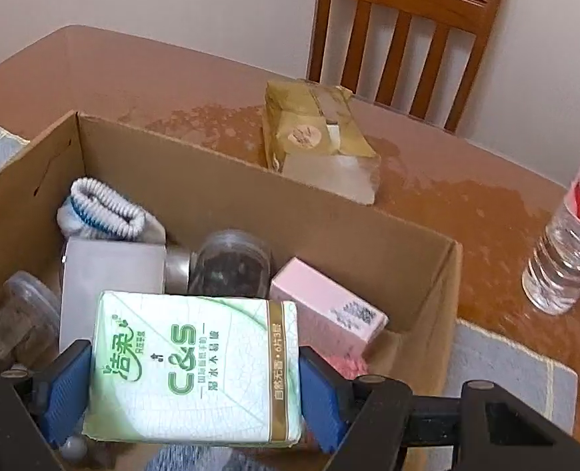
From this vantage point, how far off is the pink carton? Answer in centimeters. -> Estimated at 32.1 cm.
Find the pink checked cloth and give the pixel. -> This photo doesn't show any pink checked cloth.
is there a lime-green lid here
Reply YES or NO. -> NO.
